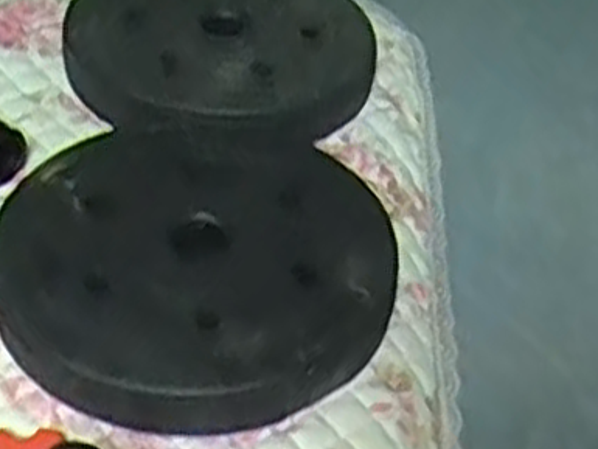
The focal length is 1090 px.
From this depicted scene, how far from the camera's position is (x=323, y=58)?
0.78 m

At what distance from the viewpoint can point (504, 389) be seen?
115.4cm

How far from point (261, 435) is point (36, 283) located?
0.14m

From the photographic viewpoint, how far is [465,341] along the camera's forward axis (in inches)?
47.67

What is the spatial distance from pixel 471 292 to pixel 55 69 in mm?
625

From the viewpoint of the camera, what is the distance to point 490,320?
1224 mm

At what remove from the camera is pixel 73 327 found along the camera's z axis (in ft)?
1.80

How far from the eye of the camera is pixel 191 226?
2.016ft

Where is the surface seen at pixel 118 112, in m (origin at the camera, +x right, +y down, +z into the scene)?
(-0.122, -0.076, 0.752)

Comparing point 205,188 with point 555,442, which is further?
point 555,442

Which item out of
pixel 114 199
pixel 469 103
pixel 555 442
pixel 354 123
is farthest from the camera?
pixel 469 103

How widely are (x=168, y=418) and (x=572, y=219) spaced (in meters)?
0.92

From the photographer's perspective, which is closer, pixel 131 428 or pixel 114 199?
pixel 131 428

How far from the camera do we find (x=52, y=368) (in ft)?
1.81

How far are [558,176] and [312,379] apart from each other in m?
0.96

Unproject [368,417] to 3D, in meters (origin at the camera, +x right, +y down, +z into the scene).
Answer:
(0.036, 0.100, 0.565)

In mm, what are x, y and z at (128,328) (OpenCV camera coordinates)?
(-85, 52, 552)

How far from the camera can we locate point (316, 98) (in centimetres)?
74.2

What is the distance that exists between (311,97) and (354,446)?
27.7 centimetres

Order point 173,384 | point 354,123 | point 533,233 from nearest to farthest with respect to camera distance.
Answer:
point 173,384
point 354,123
point 533,233

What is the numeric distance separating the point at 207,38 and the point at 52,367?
314mm

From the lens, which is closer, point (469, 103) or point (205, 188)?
point (205, 188)

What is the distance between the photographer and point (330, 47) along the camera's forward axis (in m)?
0.79
